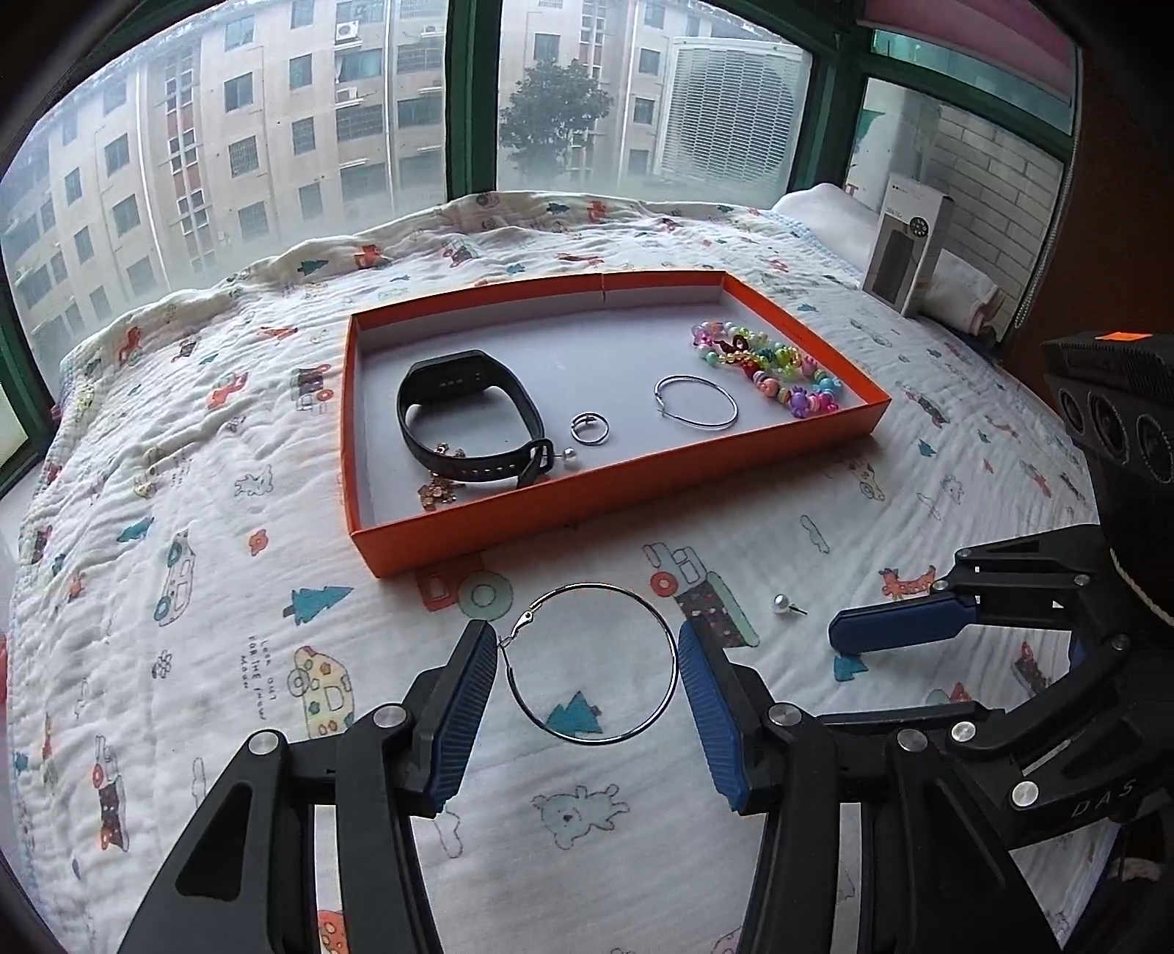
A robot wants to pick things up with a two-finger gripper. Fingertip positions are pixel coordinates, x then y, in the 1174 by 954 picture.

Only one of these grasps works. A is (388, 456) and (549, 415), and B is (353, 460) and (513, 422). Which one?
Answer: A

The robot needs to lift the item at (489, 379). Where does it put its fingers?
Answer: [[387, 463], [553, 415]]

